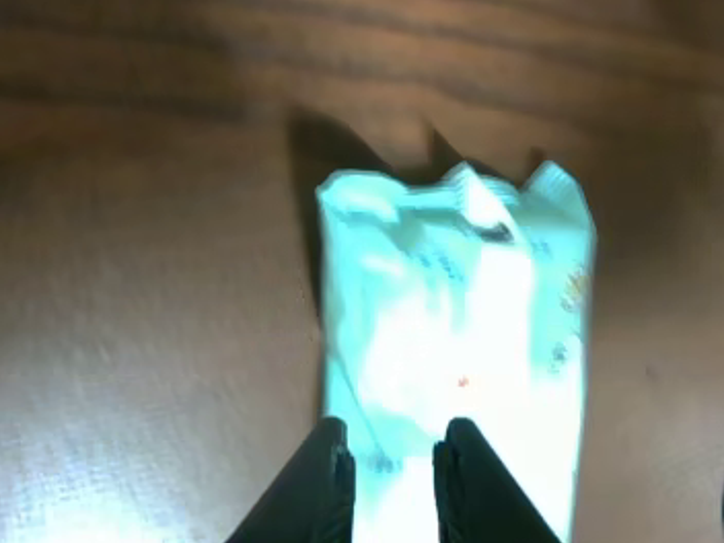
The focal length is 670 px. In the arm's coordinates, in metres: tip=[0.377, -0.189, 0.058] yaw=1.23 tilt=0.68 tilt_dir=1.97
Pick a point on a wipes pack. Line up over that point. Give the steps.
Wipes pack: at (457, 258)
Going straight down, the gripper lands at: (233, 358)
Offset right in the image ≈ 0.043 m
Offset up in the image ≈ 0.024 m
Image right, in the arm's axes = (cos(yaw), sin(yaw)) = (cos(1.23), sin(1.23)) = (0.334, 0.942)
Image up, in the arm's axes = (-sin(yaw), cos(yaw)) = (-0.942, 0.334)
Move = offset right × image right + offset up × image up = 0.043 × (0.334, 0.942) + 0.024 × (-0.942, 0.334) = (-0.008, 0.049) m
New position = tip + move = (0.377, -0.189) + (-0.008, 0.049) = (0.369, -0.140) m
Distance to move = √((-0.008)² + 0.049²) = 0.050 m
Lined up before the move (within 0.02 m)? 0.050 ≥ 0.02, so no
